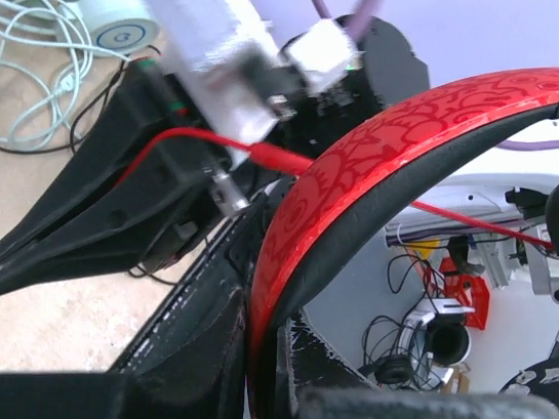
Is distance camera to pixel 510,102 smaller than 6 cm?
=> nope
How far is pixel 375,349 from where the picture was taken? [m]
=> It's about 0.79 m away.
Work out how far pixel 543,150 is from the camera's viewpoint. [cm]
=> About 35 cm from the camera.
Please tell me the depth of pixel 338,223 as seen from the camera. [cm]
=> Its depth is about 10 cm.
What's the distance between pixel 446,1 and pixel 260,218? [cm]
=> 42 cm or so.
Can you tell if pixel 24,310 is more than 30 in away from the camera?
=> nope
